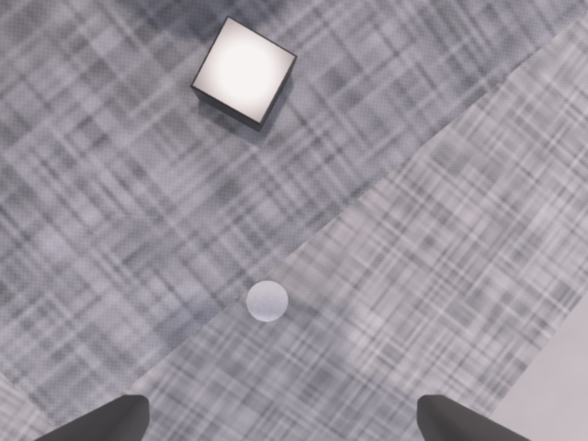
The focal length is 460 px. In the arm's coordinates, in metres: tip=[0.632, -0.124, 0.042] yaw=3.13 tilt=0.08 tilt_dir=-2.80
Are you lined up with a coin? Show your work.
Coin: pixel (266, 300)
Where the gripper would land: (270, 309)
Gap right in the picture: about -0.001 m
Gap up in the picture: about 0.004 m
Picture right, in the arm's axes = (cos(yaw), sin(yaw)) = (cos(3.13), sin(3.13)) = (-1.000, 0.012)
Picture up, in the arm's axes = (-sin(yaw), cos(yaw)) = (-0.012, -1.000)
Move = gap right * picture right + gap up * picture up = -0.001 * (-1.000, 0.012) + 0.004 * (-0.012, -1.000) = (0.001, -0.004) m
New position = tip + move = (0.632, -0.124) + (0.001, -0.004) = (0.633, -0.128) m
Length of the move = sqrt(0.001^2 + (-0.004)^2) = 0.004 m
Lined up (within 0.02 m)? 0.004 < 0.02, so yes
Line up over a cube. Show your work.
Cube: pixel (243, 73)
Where the gripper would land: (270, 309)
Gap right in the picture: about -0.010 m
Gap up in the picture: about 0.097 m
Picture right, in the arm's axes = (cos(yaw), sin(yaw)) = (cos(3.13), sin(3.13)) = (-1.000, 0.012)
Picture up, in the arm's axes = (-sin(yaw), cos(yaw)) = (-0.012, -1.000)
Move = gap right * picture right + gap up * picture up = -0.010 * (-1.000, 0.012) + 0.097 * (-0.012, -1.000) = (0.009, -0.097) m
New position = tip + move = (0.632, -0.124) + (0.009, -0.097) = (0.641, -0.221) m
Length of the move = sqrt(0.009^2 + (-0.097)^2) = 0.097 m
Lined up already (within 0.02 m)? 0.097 >= 0.02, so no
